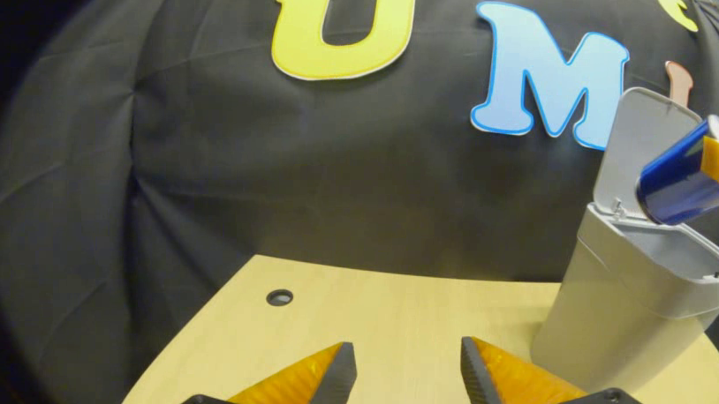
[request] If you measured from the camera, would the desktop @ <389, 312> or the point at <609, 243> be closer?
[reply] point at <609, 243>
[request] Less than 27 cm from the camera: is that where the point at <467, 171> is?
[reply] no
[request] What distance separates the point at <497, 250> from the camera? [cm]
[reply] 53.6
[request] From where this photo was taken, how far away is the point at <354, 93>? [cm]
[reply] 51.5
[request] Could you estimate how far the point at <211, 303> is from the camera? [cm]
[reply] 49.1
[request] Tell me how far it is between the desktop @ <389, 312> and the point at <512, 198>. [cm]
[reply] 35.0
